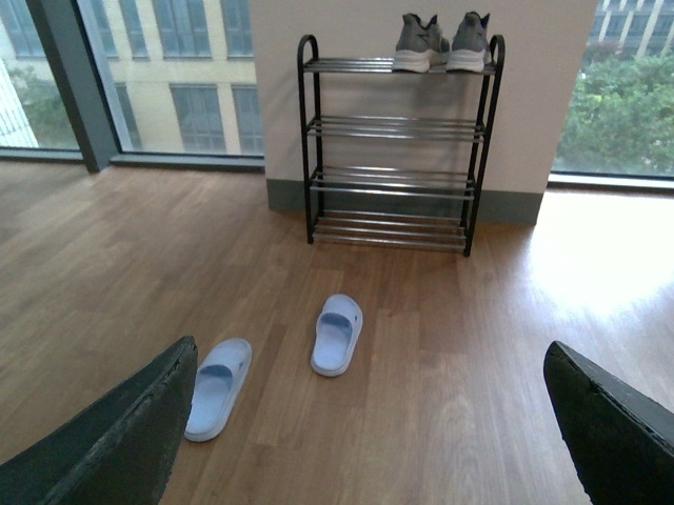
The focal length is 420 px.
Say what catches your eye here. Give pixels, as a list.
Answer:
- black-framed rack [395, 128]

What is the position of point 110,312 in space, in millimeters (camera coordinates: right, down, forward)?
(-527, 129, 965)

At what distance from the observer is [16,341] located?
89.0cm

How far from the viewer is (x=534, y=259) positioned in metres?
1.134

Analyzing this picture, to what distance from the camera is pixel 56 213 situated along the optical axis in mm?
1396

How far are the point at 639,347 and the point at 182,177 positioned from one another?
1.549 meters

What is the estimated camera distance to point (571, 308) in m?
0.955

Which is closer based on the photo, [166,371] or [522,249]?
[166,371]

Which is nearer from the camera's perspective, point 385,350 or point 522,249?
point 385,350

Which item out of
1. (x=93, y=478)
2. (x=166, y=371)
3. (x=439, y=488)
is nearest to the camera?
(x=93, y=478)

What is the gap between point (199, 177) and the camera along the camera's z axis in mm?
1647

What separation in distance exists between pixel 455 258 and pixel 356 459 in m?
0.647

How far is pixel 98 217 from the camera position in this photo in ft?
4.483

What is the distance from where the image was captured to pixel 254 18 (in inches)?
44.05

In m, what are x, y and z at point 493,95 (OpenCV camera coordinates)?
(0.374, -0.391, 1.001)

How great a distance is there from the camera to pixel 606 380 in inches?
3.26

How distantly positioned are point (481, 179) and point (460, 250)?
7.99 inches

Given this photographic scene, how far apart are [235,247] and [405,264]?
1.586ft
